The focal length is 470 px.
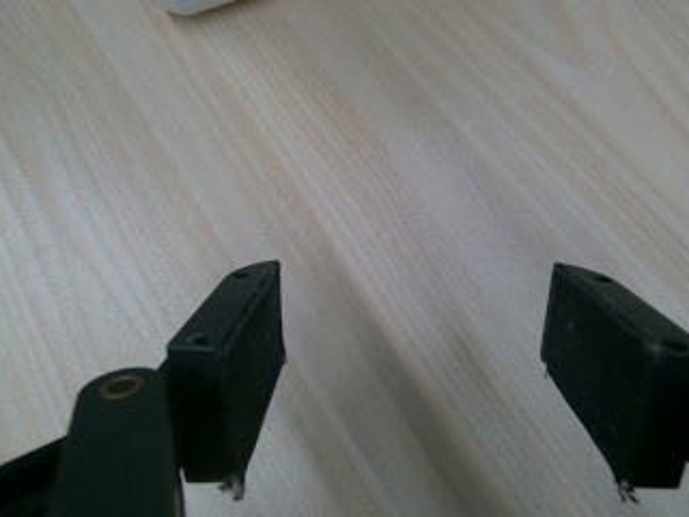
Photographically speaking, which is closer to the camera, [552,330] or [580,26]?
[552,330]

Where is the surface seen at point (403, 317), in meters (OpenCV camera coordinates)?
(0.017, 0.017, 0.132)

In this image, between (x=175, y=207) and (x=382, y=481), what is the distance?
0.098 meters

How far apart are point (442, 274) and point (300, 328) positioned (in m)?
0.044

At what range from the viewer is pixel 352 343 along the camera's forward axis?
131 mm

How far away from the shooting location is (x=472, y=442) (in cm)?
12.3

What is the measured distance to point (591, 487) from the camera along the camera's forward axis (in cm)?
11.9

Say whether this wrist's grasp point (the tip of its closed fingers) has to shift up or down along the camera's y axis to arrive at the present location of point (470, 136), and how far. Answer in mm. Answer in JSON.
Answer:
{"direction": "up", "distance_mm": 47}

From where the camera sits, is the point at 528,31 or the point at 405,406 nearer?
the point at 405,406

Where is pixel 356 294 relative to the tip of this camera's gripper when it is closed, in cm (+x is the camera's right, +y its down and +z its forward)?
(-1.1, 0.2, 2.3)

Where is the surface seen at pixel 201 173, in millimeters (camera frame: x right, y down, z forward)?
(-44, -26, 146)

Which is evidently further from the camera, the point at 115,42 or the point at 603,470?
the point at 115,42

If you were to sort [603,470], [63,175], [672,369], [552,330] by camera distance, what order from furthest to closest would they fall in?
[63,175]
[603,470]
[552,330]
[672,369]

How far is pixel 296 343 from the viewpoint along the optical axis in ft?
0.431

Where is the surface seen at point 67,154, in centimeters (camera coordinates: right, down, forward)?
(-8.6, -3.3, 14.9)

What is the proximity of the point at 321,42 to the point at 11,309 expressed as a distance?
125 mm

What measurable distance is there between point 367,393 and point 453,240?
5.1 cm

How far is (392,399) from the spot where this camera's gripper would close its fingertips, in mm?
33

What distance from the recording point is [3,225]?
14.4cm

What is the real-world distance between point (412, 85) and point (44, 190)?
0.120 m

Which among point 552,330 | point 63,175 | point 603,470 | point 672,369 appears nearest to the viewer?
point 672,369

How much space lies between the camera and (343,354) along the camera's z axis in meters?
0.130

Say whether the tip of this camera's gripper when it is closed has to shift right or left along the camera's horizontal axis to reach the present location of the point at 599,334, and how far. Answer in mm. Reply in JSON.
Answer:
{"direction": "right", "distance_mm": 29}

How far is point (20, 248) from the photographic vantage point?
0.141 metres

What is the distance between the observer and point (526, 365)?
0.418 feet

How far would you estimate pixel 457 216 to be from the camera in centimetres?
14.0

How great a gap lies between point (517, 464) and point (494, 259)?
2.21 inches
